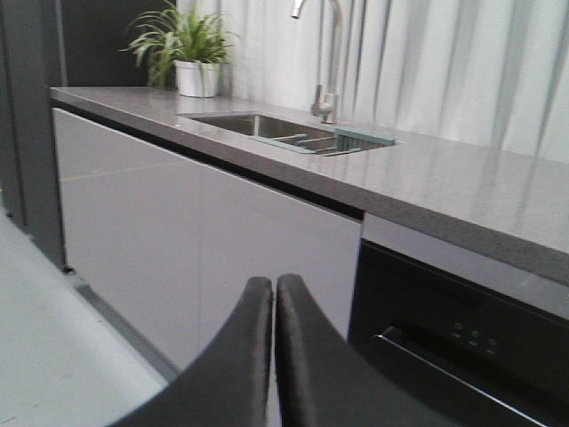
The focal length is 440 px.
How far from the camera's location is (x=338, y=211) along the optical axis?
0.78 meters

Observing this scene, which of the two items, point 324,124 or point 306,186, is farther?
point 324,124

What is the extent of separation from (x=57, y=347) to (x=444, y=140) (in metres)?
1.36

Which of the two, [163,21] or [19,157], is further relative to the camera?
[19,157]

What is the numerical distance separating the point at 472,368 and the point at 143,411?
69.5 centimetres

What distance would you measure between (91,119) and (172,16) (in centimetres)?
67.7

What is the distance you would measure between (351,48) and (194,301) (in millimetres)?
922

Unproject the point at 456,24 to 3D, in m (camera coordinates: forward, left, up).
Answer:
(1.195, -0.501, 0.461)

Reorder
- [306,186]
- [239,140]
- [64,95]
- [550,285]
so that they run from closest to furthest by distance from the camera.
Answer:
[550,285] → [306,186] → [239,140] → [64,95]

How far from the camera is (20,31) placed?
67.01 inches

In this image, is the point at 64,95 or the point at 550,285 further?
the point at 64,95

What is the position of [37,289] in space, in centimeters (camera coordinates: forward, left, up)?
(174.1, 92.1, -37.6)

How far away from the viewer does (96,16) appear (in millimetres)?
1659

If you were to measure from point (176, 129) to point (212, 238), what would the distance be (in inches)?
11.26

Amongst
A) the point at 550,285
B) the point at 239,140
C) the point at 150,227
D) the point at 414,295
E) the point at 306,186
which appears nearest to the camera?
the point at 550,285

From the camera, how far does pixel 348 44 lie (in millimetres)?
1429

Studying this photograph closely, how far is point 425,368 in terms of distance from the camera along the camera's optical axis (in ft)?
2.18

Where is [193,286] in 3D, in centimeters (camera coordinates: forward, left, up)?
(114.6, 20.5, -24.2)

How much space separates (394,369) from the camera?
70.8 centimetres

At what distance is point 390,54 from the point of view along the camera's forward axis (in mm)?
1330

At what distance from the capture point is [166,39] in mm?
1570

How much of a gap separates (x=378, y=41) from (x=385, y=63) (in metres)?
0.07

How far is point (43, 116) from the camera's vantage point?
1.70 metres
